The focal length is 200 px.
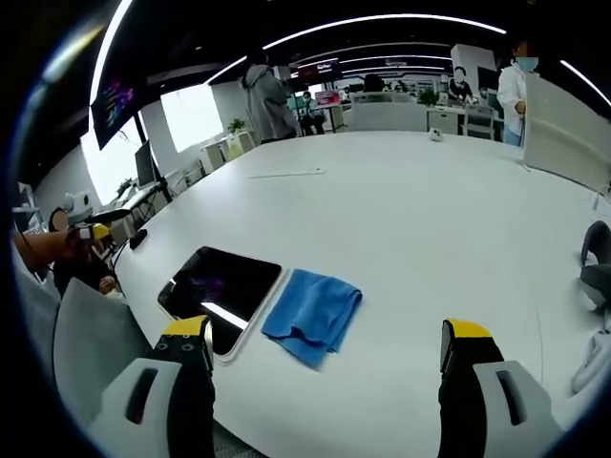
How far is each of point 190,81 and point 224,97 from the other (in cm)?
125.3

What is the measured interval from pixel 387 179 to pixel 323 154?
34.3cm

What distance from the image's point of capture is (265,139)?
1561mm

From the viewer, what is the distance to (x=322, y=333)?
19.0 centimetres

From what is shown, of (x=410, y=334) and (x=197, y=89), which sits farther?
(x=197, y=89)

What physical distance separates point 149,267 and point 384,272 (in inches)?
20.27

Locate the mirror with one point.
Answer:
(221, 287)

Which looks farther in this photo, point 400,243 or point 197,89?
point 197,89

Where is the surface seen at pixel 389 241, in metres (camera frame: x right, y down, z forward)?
(0.110, 0.014, 0.283)

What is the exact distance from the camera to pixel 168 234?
485 mm

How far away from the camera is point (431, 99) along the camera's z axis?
2007mm

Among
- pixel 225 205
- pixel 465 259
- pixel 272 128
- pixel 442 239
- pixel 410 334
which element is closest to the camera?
pixel 410 334

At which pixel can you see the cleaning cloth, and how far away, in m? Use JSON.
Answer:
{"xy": [313, 314], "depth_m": 0.203}

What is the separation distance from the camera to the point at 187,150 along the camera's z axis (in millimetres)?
4098

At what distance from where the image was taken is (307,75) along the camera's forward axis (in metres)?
2.232

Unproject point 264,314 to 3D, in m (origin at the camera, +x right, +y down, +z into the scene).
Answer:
(-0.062, 0.100, 0.226)

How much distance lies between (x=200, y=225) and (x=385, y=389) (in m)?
0.513

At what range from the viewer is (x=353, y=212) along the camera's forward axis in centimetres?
36.2

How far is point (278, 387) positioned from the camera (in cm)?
15.2
